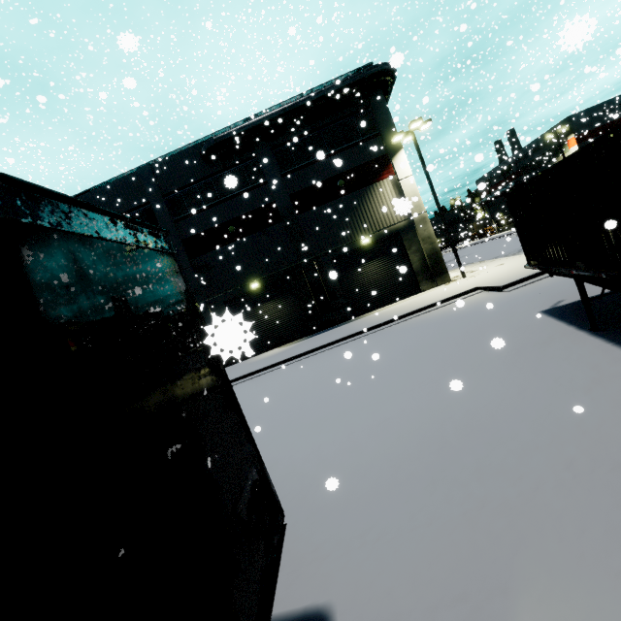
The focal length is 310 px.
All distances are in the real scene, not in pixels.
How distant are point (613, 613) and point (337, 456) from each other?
396 centimetres

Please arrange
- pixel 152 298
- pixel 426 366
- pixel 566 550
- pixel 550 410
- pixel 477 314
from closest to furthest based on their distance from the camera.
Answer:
pixel 152 298
pixel 566 550
pixel 550 410
pixel 426 366
pixel 477 314

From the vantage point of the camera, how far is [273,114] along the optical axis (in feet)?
63.1

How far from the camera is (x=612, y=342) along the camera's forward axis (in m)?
6.04

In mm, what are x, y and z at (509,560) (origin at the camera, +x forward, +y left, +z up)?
(2932, -1883, -2359)

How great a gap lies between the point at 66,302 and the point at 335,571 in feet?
12.8

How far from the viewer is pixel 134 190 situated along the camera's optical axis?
21.4m

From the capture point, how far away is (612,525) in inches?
113

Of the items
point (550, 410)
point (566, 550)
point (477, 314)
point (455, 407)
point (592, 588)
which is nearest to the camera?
point (592, 588)

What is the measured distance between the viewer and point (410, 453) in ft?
16.6

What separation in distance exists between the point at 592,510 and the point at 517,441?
52.1 inches

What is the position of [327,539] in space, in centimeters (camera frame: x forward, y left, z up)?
(402, -22, -296)

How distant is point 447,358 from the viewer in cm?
846

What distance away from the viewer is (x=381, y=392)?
794 centimetres

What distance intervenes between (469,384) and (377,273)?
1541cm

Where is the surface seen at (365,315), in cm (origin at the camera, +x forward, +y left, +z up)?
(2039, -360, -35)

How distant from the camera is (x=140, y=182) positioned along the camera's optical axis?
21.4 m

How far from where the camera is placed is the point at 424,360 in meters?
8.98

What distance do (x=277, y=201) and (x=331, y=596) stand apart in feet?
67.2

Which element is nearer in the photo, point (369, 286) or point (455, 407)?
point (455, 407)

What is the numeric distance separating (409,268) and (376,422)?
16.5m

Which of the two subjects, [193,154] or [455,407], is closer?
[455,407]

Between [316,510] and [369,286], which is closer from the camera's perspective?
[316,510]
